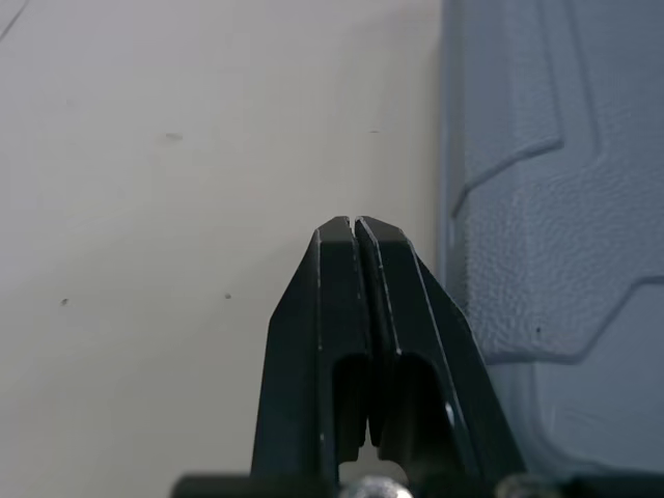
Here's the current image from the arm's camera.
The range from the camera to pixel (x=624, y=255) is 2.7 in.
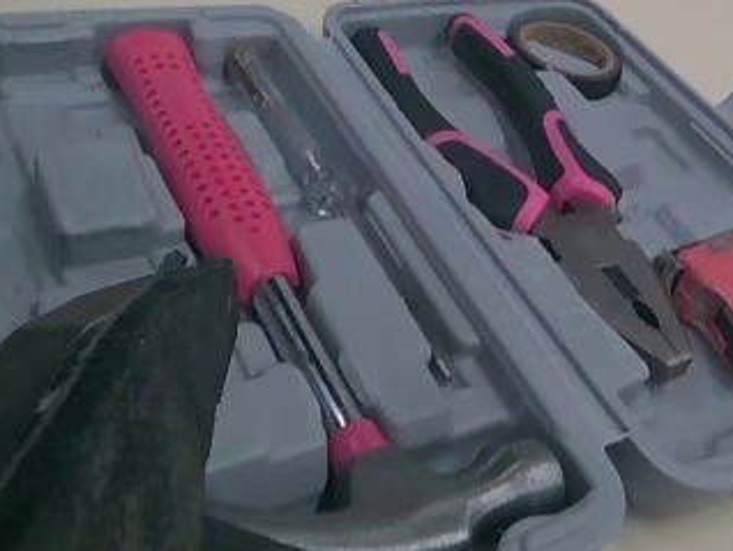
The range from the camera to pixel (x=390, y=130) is 10.6 in.
